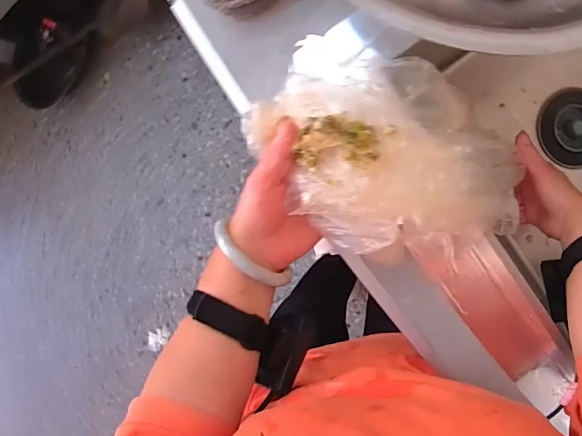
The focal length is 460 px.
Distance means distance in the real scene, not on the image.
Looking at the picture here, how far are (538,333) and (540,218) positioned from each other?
131 mm

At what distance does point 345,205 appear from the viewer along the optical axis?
322mm

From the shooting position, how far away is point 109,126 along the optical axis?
4.319 ft

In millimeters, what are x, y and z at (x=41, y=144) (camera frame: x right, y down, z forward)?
(-931, -243, 1471)

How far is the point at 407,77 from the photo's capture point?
0.355 metres

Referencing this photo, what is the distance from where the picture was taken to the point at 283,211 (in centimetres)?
34.5

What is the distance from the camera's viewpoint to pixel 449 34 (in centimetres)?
25.7

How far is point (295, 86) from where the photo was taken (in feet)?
1.077

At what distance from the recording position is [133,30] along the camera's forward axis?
118.3 cm

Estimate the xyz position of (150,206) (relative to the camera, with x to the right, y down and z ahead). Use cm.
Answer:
(-42.2, -2.8, 131.7)

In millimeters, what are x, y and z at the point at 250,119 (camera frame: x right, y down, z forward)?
(-33, -75, 348)

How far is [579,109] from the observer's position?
504mm

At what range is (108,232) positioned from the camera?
4.608ft
